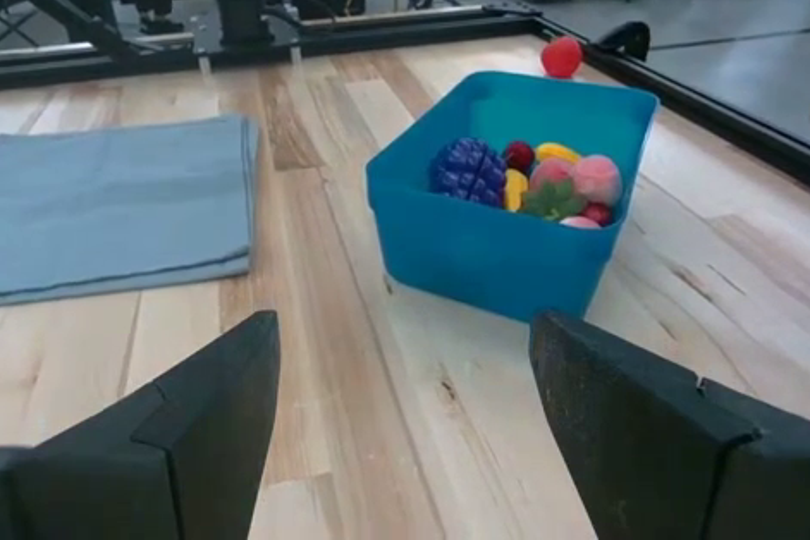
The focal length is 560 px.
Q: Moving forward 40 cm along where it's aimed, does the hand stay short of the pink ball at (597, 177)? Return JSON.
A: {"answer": false}
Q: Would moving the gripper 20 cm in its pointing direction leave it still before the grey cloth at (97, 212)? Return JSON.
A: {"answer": true}
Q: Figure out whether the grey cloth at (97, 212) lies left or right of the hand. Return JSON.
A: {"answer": "left"}
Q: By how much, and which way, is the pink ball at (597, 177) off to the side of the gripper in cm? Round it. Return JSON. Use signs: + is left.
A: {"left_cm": -13}
